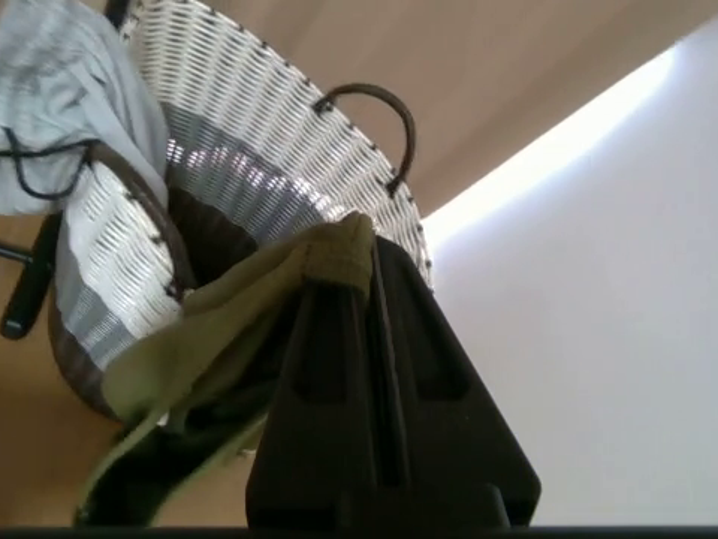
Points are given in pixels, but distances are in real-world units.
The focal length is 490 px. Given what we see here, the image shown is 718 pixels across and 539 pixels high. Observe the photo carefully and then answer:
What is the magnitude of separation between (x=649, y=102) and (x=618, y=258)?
0.27 meters

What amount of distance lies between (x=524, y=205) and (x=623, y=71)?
28.0cm

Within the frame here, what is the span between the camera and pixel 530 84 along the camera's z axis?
3.062ft

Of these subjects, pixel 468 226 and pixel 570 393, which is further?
pixel 468 226

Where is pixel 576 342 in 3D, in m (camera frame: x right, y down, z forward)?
(0.357, 0.120, 0.825)

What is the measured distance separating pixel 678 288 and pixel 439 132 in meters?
0.53

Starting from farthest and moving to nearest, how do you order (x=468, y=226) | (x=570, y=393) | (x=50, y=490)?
(x=468, y=226) > (x=570, y=393) > (x=50, y=490)

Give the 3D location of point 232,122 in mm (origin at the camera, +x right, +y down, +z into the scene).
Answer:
(-165, -192, 621)

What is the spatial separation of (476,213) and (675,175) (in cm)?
36.8

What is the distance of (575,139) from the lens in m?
0.93

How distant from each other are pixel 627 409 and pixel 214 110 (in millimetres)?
724

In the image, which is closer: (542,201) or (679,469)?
(679,469)

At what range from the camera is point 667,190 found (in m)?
0.79

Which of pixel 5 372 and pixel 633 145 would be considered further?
pixel 633 145

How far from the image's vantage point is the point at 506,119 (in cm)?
99.4

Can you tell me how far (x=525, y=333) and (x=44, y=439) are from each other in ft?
2.56

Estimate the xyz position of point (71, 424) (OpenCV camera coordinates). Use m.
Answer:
(-0.395, 0.212, 0.633)

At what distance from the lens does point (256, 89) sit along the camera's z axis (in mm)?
588

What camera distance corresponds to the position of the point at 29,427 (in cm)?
59.9

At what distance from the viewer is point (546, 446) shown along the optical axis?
0.81 meters

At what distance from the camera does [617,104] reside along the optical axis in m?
0.88

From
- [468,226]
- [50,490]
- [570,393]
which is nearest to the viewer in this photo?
[50,490]

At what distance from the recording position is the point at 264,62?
0.56 metres
